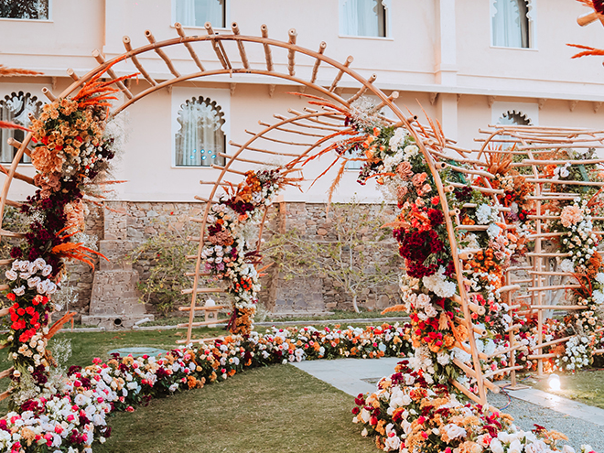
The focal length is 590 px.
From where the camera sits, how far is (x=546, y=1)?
639 inches

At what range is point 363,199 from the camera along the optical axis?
575 inches

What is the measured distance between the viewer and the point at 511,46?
15.9 metres

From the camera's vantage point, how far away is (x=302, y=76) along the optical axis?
14.9m

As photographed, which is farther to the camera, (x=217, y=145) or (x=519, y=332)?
(x=217, y=145)

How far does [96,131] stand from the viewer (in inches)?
187

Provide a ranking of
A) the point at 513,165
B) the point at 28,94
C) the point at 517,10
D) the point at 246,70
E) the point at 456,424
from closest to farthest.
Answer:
the point at 456,424, the point at 246,70, the point at 513,165, the point at 28,94, the point at 517,10

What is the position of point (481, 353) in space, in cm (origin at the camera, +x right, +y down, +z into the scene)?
(145, 105, 503)

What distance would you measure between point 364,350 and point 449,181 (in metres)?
4.54

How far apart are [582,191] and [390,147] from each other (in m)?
4.33

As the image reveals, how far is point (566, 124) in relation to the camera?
15.8 m

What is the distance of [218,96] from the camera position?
537 inches

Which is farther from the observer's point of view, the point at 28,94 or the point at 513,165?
the point at 28,94

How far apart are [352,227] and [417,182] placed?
9.29m

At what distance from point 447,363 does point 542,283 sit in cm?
616

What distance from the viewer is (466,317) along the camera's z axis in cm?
446

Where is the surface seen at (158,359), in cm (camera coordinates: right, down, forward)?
(-167, 154, 667)

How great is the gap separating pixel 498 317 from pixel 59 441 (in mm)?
5615

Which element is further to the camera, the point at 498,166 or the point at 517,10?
the point at 517,10

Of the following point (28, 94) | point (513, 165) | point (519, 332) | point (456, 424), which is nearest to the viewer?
point (456, 424)

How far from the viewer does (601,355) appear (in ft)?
28.3

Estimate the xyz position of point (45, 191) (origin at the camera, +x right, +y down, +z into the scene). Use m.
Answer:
(-2.15, -0.29, 4.77)

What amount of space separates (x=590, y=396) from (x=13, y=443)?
5784mm
